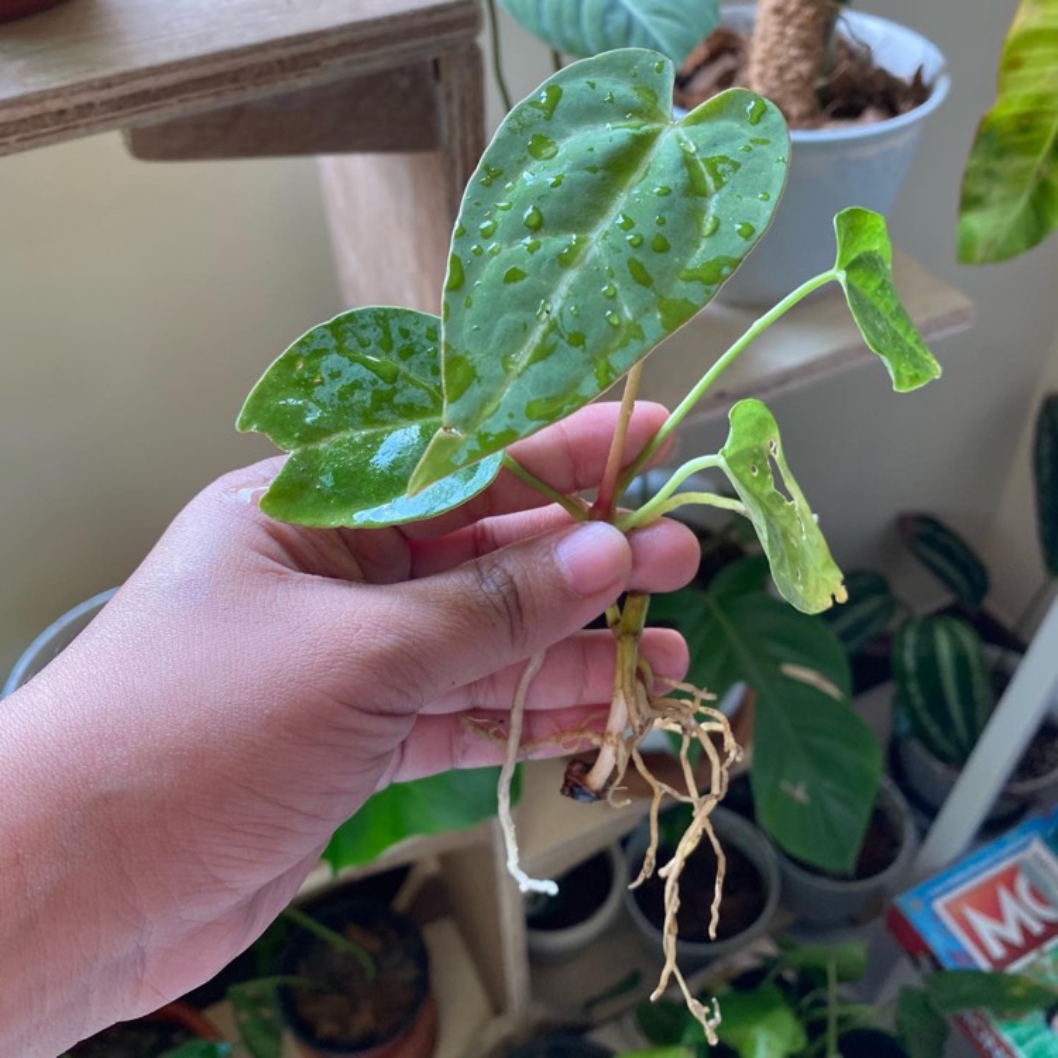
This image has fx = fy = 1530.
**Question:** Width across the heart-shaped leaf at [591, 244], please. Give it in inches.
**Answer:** 2.2 in

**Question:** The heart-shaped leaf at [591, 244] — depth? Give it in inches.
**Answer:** 12.9 in

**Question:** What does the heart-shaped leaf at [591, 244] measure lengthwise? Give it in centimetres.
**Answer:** 10.8 cm

